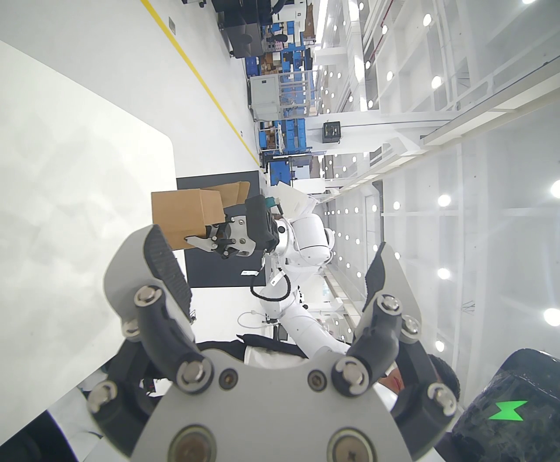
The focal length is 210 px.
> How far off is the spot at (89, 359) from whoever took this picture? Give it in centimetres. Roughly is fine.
39 cm
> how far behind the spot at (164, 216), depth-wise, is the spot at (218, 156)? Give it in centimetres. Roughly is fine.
280 cm
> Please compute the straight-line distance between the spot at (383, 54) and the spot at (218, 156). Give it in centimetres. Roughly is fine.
509 cm
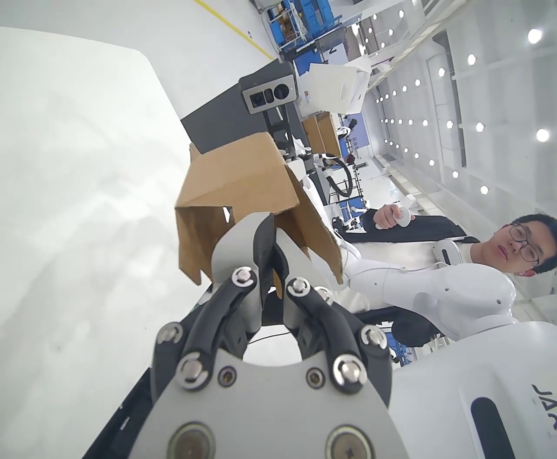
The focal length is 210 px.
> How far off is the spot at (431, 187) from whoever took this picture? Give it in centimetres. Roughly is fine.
592 cm
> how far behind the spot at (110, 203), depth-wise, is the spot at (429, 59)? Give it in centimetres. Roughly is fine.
440 cm
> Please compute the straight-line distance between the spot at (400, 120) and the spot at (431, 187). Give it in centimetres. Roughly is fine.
240 cm
